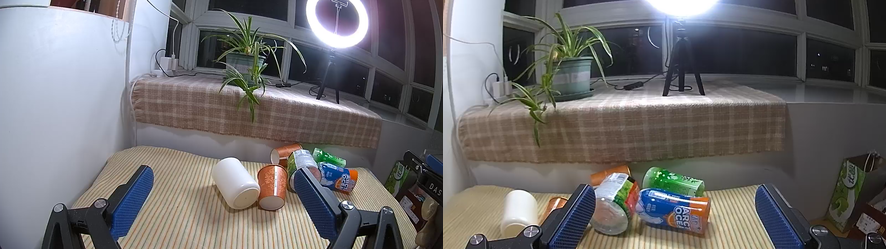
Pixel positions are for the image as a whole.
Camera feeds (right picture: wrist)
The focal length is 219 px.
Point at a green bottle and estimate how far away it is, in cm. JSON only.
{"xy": [674, 180], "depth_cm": 40.9}
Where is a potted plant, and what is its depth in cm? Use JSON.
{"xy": [571, 75], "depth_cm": 52.9}
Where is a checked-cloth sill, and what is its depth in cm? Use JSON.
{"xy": [623, 120], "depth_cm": 45.0}
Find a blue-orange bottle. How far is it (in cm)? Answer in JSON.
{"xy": [675, 209], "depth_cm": 33.0}
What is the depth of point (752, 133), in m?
0.487
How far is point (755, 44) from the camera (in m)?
1.216
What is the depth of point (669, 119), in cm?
45.9
